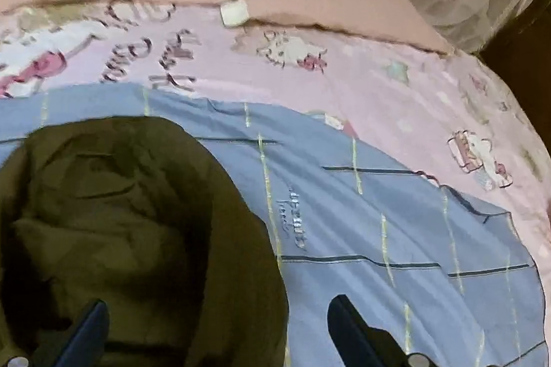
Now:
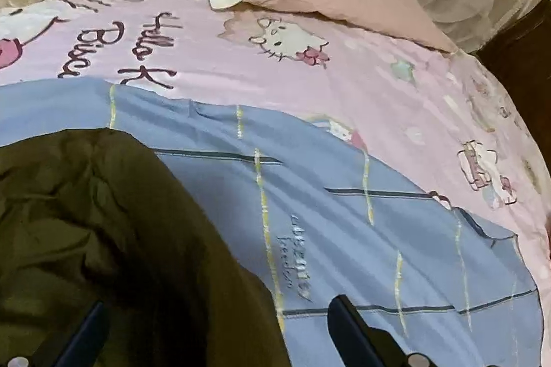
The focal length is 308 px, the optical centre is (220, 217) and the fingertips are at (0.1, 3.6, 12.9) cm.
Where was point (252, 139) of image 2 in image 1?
[258, 128]
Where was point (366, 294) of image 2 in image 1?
[354, 248]
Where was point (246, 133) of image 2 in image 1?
[253, 123]
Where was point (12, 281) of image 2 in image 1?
[78, 213]
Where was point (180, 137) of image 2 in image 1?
[200, 126]
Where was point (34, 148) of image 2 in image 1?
[95, 125]
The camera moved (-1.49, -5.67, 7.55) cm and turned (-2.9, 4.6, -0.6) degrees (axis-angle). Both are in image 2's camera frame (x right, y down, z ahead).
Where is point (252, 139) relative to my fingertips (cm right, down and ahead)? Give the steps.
In image 1: (258, 128)
Lens distortion: too large to triangulate
Depth by eye ≈ 32.0 cm
Right of the camera ≈ 3.4 cm
Down from the camera ≈ -8.3 cm
From the fingertips = (right, down, depth) − fingertips = (3.4, -8.3, 32.0) − (0.1, 3.6, 12.9) = (3.3, -11.9, 19.1) cm
Between the fingers? no
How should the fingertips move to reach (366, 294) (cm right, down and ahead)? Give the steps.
In image 1: (354, 248)
Lens distortion: too large to triangulate
Depth by eye ≈ 28.1 cm
Right of the camera ≈ 14.9 cm
Down from the camera ≈ 7.9 cm
From the fingertips = (right, down, depth) − fingertips = (14.9, 7.9, 28.1) − (0.1, 3.6, 12.9) = (14.8, 4.3, 15.2) cm
Between the fingers? no
